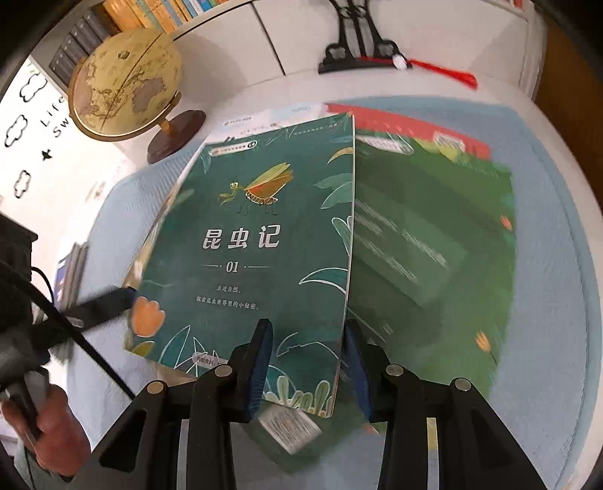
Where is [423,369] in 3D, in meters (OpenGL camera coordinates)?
(0.066, -0.058, -0.109)

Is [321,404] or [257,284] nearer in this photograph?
[321,404]

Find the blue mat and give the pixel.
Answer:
(557, 264)

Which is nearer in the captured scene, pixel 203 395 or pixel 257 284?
pixel 203 395

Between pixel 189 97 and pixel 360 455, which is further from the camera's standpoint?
pixel 189 97

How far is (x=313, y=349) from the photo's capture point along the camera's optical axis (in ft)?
0.400

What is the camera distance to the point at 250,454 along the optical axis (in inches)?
4.66

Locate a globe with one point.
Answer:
(124, 83)

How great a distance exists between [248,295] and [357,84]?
0.308m

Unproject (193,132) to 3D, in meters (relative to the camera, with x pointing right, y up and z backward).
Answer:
(-0.183, 0.220, -0.304)

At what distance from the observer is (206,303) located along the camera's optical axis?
0.150 metres

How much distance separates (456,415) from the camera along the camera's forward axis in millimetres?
50

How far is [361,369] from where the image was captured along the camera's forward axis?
3.20 inches

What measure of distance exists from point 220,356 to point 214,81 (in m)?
0.461

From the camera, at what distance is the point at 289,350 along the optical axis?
0.125m

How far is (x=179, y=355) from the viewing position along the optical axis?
5.65 inches

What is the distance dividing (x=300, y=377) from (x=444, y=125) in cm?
25.6

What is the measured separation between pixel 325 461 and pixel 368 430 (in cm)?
3.6

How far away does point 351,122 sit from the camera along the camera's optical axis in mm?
183
